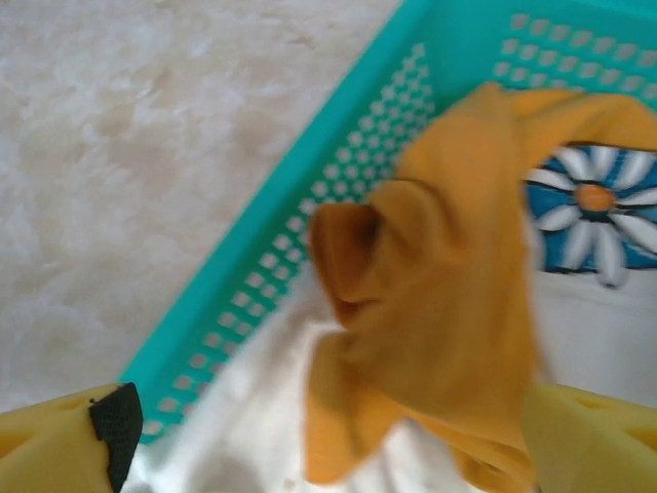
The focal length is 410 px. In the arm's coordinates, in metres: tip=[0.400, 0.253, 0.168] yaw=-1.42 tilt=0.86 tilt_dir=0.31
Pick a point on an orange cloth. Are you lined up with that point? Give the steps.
Orange cloth: at (421, 266)
Going straight down, the gripper lands at: (362, 409)
Gap right in the picture ~ 0.027 m
Gap up in the picture ~ 0.055 m
Picture right, in the arm's axes = (cos(yaw), sin(yaw)) = (cos(-1.42), sin(-1.42)) = (0.150, -0.989)
Picture up, in the arm's axes = (-sin(yaw), cos(yaw)) = (0.989, 0.150)
Move = gap right * picture right + gap up * picture up = 0.027 * (0.150, -0.989) + 0.055 * (0.989, 0.150) = (0.058, -0.018) m
Target = tip + move = (0.400, 0.253) + (0.058, -0.018) = (0.458, 0.235) m
Length of the move = sqrt(0.058**2 + (-0.018)**2) = 0.061 m
Lined up (within 0.02 m)? 0.061 >= 0.02, so no
